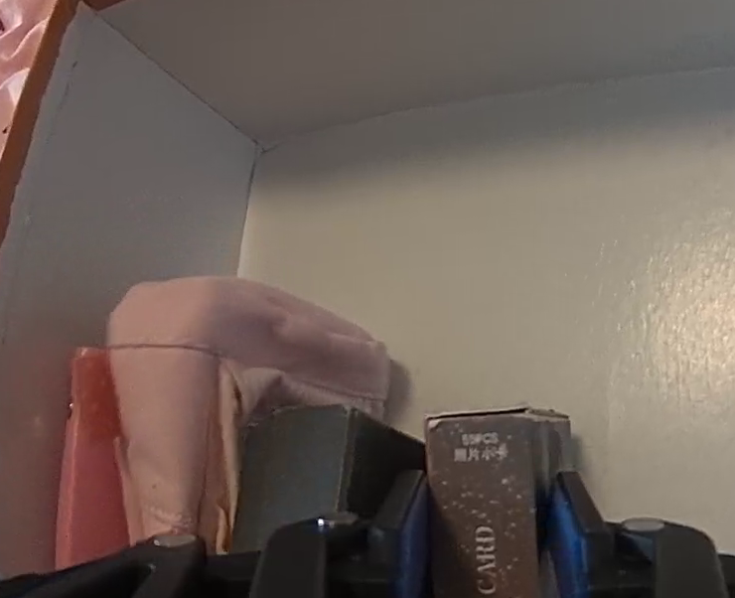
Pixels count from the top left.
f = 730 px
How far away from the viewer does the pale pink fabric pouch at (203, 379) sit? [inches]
6.9 inches
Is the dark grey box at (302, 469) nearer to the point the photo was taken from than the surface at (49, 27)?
yep
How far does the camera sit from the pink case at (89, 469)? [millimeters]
188 millimeters
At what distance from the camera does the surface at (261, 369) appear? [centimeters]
18.9 centimeters
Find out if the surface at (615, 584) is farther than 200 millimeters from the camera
nope
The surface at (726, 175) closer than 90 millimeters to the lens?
nope
